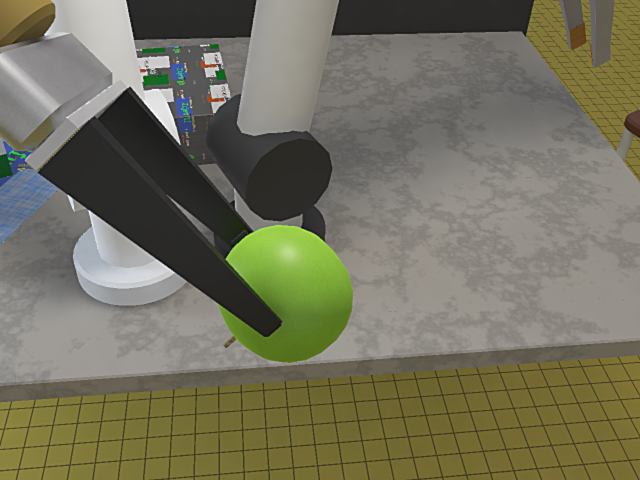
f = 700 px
Tell me the distance from the camera to the point at (24, 394). Answer: About 70.6 centimetres.
Estimate depth: the point at (227, 176). Answer: The depth is 77.3 centimetres.
Camera-to-point at (320, 41) range? Answer: That's 67.8 centimetres.
Distance of the point at (471, 121) from the lens? Answer: Close to 110.5 centimetres.
Depth of the point at (231, 294) from the viewer? Answer: 29.3 centimetres.
Could you tell me how far apart the point at (320, 41) and the point at (227, 176) really are? Answer: Around 18.6 centimetres.
